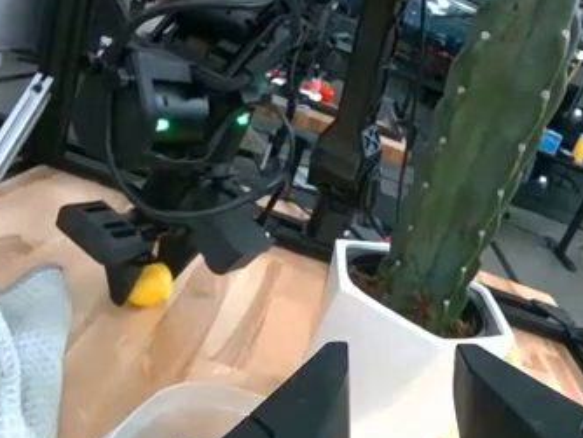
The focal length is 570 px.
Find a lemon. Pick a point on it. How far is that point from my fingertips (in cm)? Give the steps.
Where the fingertips would meet: at (416, 368), depth ≈ 10.9 cm
Lemon: at (150, 285), depth ≈ 48.7 cm
Forward = object depth − fingertip depth = 48.7 − 10.9 = 37.8 cm
Right of the fingertips ≈ -19.1 cm
Down from the fingertips ≈ -0.7 cm
Straight-line distance = √(forward² + right² + down²) = √(37.8² + (-19.1)² + (-0.7)²) = 42.4 cm
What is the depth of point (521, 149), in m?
0.340
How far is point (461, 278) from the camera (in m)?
0.393
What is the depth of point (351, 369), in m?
0.379
